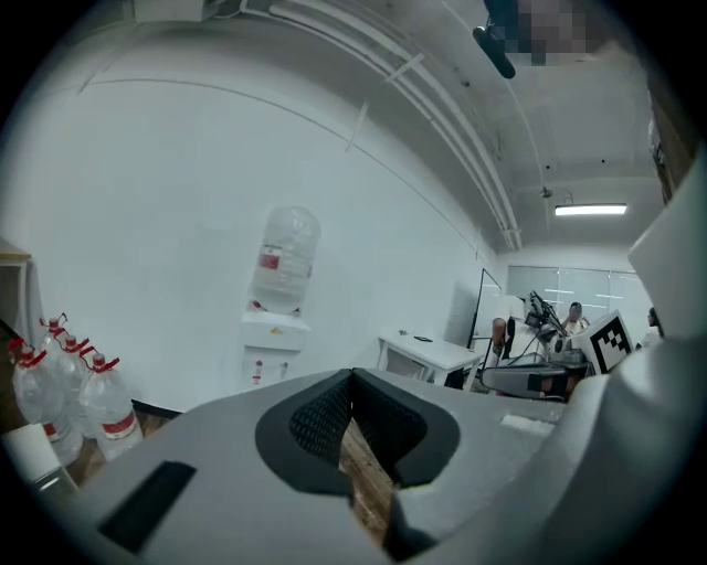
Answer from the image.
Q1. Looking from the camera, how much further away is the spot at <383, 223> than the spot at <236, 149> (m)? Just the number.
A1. 0.60

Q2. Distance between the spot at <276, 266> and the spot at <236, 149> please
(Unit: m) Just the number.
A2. 0.80

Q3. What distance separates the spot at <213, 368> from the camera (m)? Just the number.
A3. 0.71

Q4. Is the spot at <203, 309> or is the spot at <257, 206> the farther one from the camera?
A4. spot at <257, 206>

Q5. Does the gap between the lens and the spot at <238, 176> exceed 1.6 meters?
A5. No

